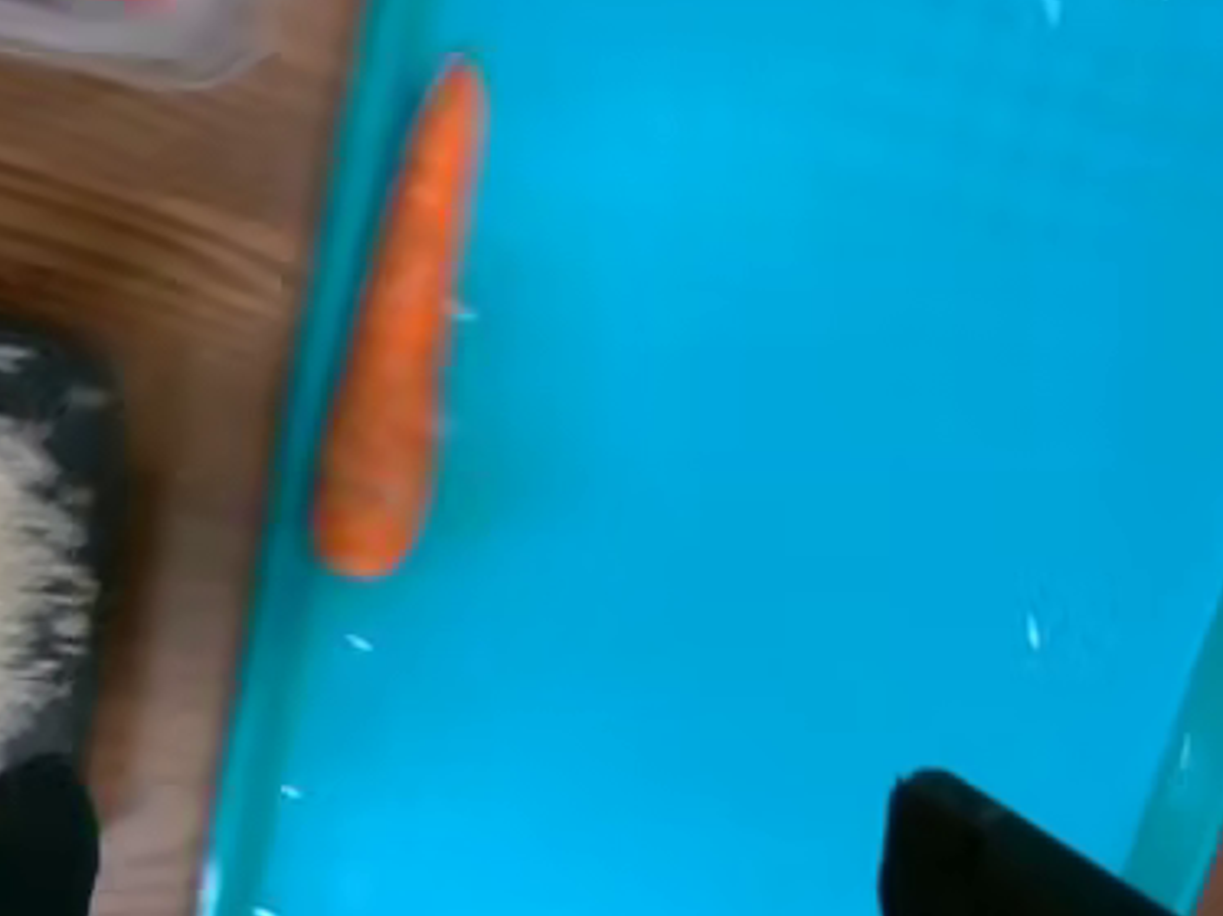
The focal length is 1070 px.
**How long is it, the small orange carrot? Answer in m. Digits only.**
0.131

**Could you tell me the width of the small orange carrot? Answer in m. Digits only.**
0.022

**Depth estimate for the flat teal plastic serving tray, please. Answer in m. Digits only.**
0.296

